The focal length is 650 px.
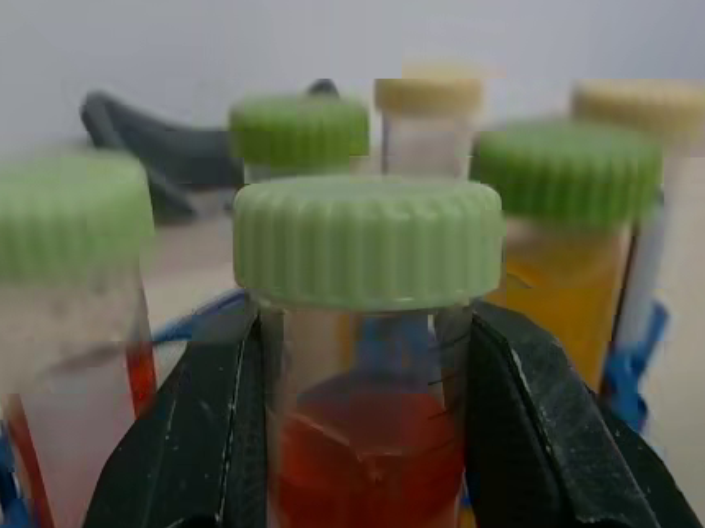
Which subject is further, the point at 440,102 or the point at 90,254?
the point at 440,102

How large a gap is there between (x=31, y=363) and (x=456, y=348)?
85 millimetres

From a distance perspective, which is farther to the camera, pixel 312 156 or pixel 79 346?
pixel 312 156

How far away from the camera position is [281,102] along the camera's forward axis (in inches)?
6.55

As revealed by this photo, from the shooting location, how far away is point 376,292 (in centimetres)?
7.6

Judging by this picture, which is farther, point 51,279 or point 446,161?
point 446,161

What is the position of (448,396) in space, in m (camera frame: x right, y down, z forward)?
(0.013, 0.018, 0.089)

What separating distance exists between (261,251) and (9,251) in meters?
0.051

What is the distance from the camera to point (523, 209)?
0.117 m

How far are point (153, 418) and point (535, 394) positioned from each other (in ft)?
0.139

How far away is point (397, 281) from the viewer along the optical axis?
76mm

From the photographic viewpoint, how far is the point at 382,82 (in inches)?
8.20

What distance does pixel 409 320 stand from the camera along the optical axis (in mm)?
83

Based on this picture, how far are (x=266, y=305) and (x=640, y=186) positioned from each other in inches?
2.78

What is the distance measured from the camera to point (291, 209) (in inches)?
3.06

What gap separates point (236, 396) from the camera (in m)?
0.075

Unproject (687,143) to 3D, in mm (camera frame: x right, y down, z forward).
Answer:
(84, -30, 168)

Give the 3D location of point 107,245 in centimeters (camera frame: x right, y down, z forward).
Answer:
(-4.3, -0.3, 11.1)

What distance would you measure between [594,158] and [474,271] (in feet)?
0.151

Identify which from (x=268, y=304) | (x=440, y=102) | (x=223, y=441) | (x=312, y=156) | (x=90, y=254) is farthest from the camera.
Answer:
(x=440, y=102)

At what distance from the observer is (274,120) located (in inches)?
6.05

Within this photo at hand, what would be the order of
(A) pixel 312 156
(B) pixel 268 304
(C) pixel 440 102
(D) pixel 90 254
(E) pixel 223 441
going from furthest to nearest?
1. (C) pixel 440 102
2. (A) pixel 312 156
3. (D) pixel 90 254
4. (B) pixel 268 304
5. (E) pixel 223 441
